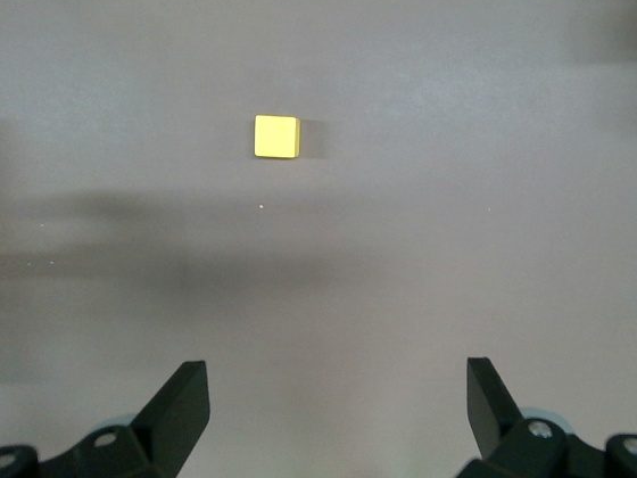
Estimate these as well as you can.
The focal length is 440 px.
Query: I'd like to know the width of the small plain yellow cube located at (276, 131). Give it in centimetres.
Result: 5.5 centimetres
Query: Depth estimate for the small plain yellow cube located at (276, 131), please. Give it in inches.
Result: It's 21.2 inches away.
